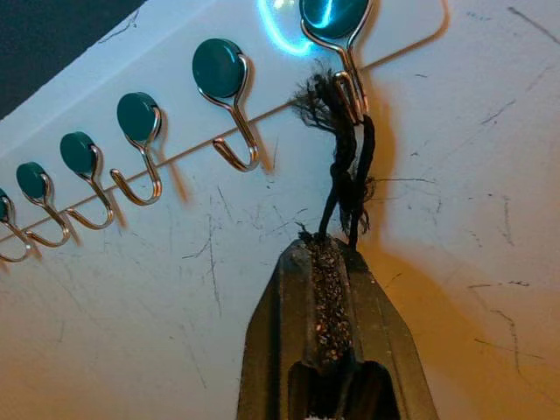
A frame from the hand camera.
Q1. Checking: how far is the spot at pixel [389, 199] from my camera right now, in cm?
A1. The camera is 11.3 cm from the spot at pixel [389, 199].

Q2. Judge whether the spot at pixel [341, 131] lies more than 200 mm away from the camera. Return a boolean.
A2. false

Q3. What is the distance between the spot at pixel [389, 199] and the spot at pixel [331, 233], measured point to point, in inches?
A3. I get 0.9 in.

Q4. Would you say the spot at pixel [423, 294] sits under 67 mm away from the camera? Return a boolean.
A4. false

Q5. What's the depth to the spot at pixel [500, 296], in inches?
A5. The camera is 4.3 in from the spot at pixel [500, 296].

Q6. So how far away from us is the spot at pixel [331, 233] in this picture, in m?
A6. Depth: 0.122 m.

